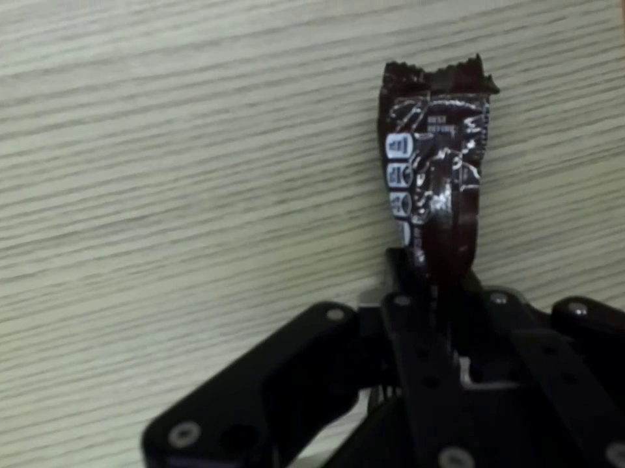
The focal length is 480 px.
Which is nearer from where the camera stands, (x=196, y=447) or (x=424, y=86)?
(x=196, y=447)

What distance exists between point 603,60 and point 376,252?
0.343ft

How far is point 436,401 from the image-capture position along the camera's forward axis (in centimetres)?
8.2

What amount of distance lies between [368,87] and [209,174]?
62mm

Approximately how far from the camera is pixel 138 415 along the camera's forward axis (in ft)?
0.60

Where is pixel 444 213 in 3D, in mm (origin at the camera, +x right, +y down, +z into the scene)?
(39, -6, 140)

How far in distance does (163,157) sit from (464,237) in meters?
0.10

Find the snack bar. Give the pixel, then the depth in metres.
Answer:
[437, 171], 0.139 metres

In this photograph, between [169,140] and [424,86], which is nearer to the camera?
[424,86]

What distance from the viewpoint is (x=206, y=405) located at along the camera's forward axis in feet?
0.30

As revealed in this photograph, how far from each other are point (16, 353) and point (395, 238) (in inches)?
5.62

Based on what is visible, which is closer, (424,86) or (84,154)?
(424,86)

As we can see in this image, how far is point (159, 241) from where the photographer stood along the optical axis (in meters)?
0.17

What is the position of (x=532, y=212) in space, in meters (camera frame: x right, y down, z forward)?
(0.081, -0.008, 0.172)

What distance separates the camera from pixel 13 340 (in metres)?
0.18

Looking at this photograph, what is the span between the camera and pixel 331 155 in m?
0.17

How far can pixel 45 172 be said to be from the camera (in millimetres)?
166

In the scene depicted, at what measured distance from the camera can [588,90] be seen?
6.47 inches
